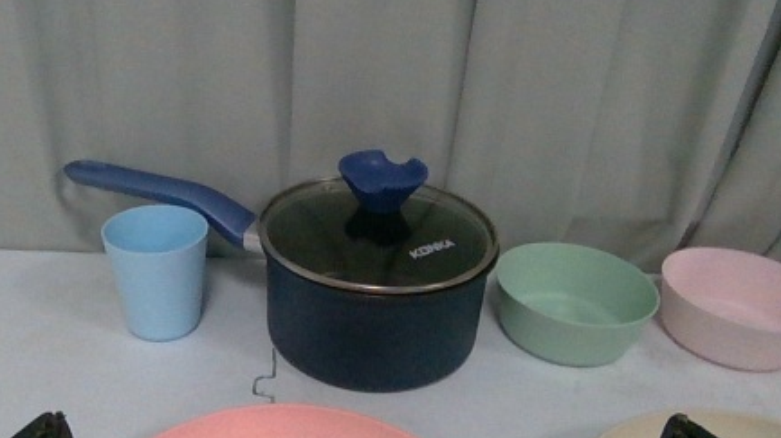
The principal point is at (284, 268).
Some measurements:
Question: In the camera's frame, with x forward, y left, z up, what is the (x, y, z) position of the light blue cup in centimetres?
Answer: (50.1, 9.0, 0.4)

